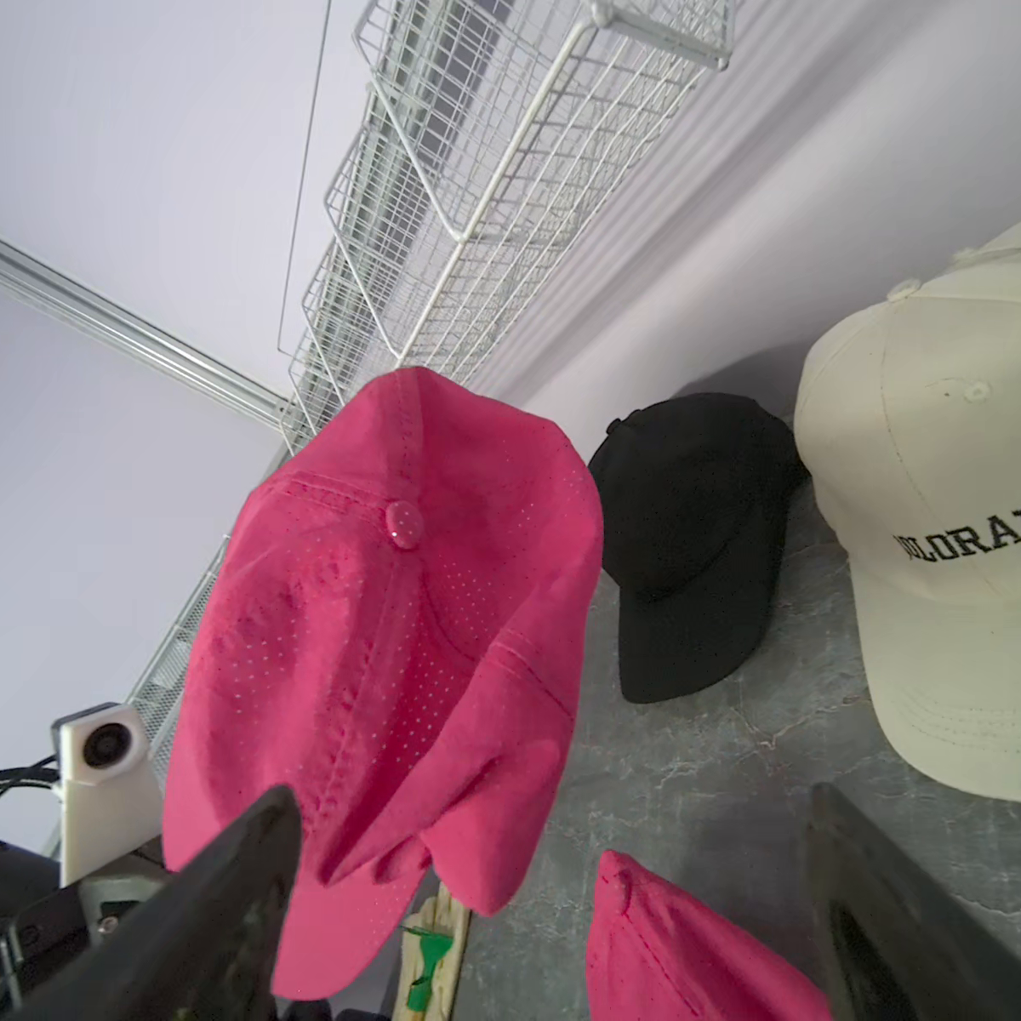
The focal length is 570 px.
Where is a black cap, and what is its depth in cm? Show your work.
Location: (696, 465)
Edges: (687, 396), (727, 673)
Size in pixels = √((727 - 687)² + (673 - 396)²) = 280 px
Real size ≈ 19.1 cm
Distance from the camera = focal length × real size / size in pixels = 570 × 19.1 / 280 = 38.9 cm
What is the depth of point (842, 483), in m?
0.286
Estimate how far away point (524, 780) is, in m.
0.164
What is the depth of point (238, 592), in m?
0.173
